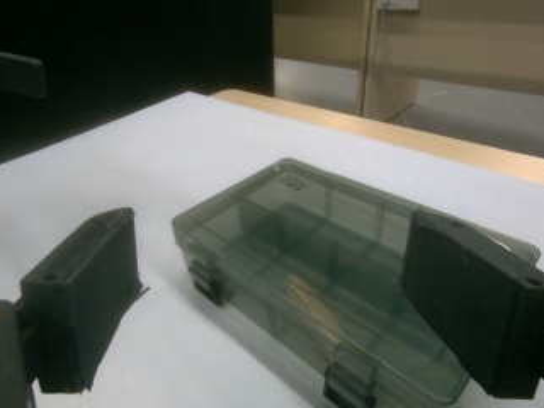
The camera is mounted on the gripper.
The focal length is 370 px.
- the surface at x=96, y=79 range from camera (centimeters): 97.9
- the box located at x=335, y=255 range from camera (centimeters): 25.7
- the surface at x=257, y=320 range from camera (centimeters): 24.0
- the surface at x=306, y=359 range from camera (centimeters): 22.0
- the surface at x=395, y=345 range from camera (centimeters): 22.9
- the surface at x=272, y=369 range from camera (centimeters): 22.2
